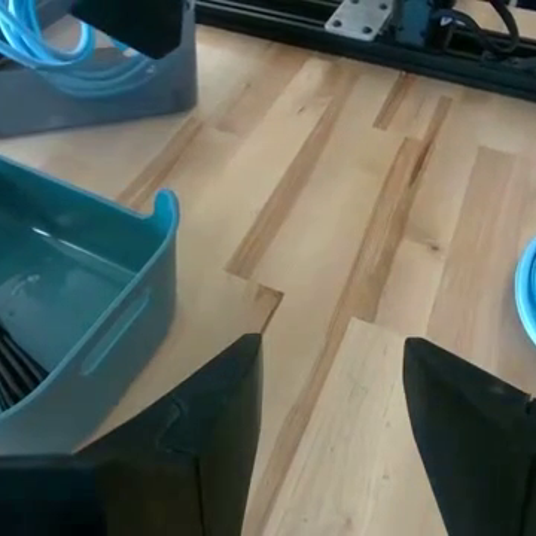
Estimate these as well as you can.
- Is 4 inches more than the distance from the fingertips to the teal bin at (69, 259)?
- Nope.
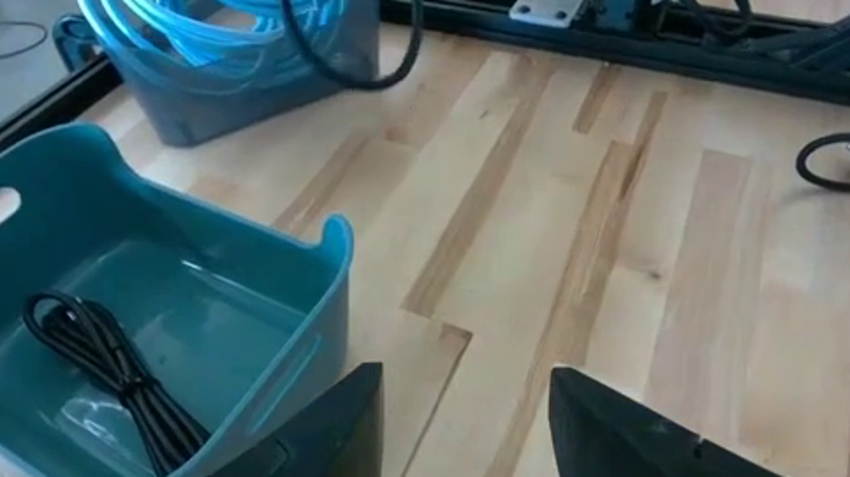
- Is 4.6 inches more than the distance from the fingertips to the teal bin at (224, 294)?
- Nope.
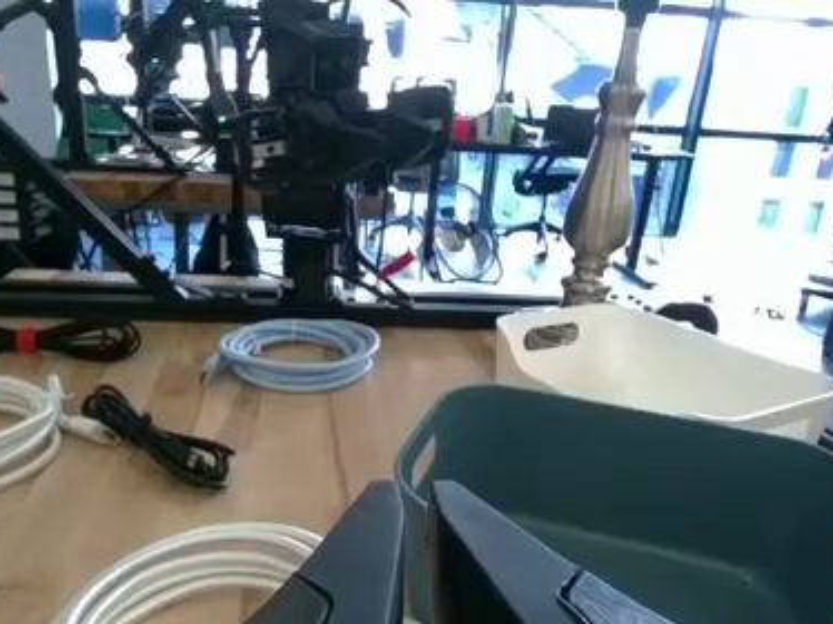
- Is 9 inches more than the distance from the fingertips to the teal bin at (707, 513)?
- Nope.
